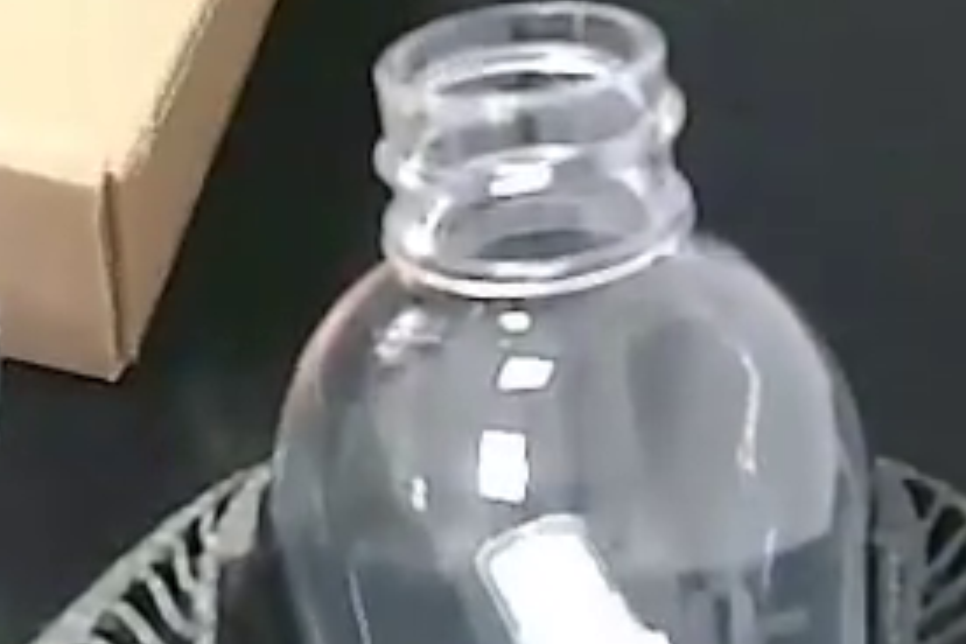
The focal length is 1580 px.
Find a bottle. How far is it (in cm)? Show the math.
Position in the image: (568, 502)
Endpoints: (285, 555), (863, 544)
Apparent size = sqrt((863 - 285)**2 + (555 - 544)**2) = 578 px
Actual size ~ 4.1 cm
Depth = focal length * actual size / apparent size = 1580 * 4.1 / 578 = 11.2 cm
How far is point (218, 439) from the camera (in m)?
0.24
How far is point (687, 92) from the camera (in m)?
0.30
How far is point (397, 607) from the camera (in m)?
0.11
